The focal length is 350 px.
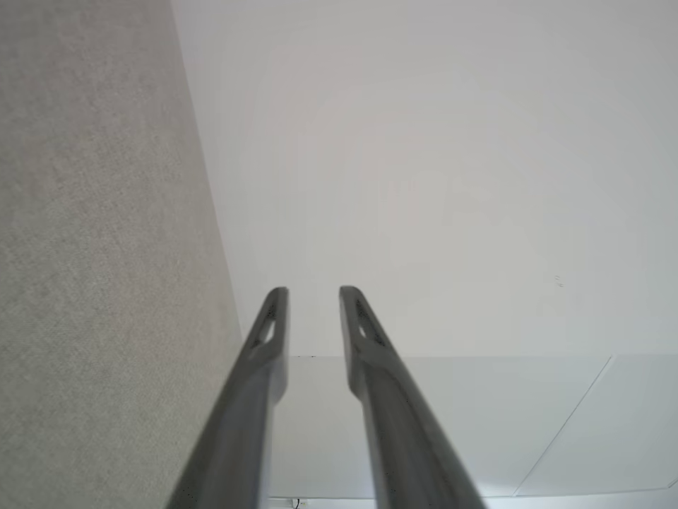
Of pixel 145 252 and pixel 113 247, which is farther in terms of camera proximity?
pixel 145 252

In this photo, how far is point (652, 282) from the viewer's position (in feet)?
2.032

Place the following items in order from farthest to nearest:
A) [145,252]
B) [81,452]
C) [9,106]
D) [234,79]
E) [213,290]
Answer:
1. [234,79]
2. [213,290]
3. [145,252]
4. [81,452]
5. [9,106]

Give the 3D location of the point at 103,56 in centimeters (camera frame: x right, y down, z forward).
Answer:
(-13.7, -11.6, 18.6)

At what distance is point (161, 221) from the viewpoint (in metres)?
0.250

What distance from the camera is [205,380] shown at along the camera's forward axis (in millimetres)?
329

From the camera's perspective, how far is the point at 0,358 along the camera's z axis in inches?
5.10

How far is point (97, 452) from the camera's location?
18.5cm

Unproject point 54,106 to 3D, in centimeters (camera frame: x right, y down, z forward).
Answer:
(-13.6, -7.1, 15.1)

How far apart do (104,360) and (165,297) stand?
0.072 metres

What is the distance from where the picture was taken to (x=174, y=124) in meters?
0.280

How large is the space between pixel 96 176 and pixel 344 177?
1.212 ft

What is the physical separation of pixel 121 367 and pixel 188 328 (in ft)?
0.299

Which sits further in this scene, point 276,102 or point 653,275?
point 653,275

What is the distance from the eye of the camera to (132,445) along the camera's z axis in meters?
0.213

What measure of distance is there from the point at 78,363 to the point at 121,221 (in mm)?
83

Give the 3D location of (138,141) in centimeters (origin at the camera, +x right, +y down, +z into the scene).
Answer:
(-13.6, -7.7, 22.3)

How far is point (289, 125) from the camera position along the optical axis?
472 mm

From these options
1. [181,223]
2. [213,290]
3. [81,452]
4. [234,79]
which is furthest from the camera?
[234,79]

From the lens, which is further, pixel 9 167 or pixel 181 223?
pixel 181 223

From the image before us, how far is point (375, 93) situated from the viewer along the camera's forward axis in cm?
44.8

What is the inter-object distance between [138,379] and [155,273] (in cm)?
7.1

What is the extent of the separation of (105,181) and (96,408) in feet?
0.420
